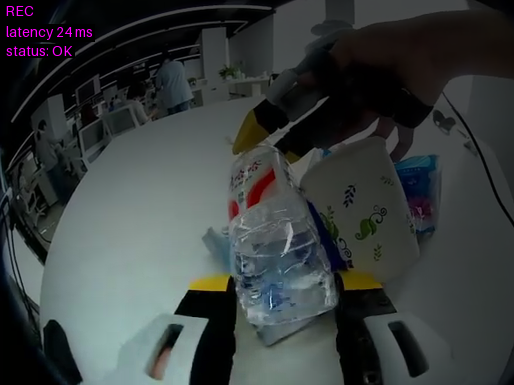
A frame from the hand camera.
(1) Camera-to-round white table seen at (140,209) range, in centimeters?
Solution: 21.8 cm
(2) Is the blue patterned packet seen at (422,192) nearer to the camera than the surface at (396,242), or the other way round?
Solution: The surface at (396,242)
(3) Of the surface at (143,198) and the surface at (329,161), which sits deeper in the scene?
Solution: The surface at (143,198)
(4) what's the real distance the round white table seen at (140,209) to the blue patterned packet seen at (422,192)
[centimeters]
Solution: 32.2 cm
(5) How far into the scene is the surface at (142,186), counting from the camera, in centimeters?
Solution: 26.7 cm
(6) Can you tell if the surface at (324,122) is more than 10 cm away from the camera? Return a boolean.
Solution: True
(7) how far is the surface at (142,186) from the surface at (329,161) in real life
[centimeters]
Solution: 28.8 cm
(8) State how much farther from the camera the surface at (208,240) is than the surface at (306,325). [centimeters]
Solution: 7.1 cm
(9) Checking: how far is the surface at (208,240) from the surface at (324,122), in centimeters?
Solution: 15.4 cm
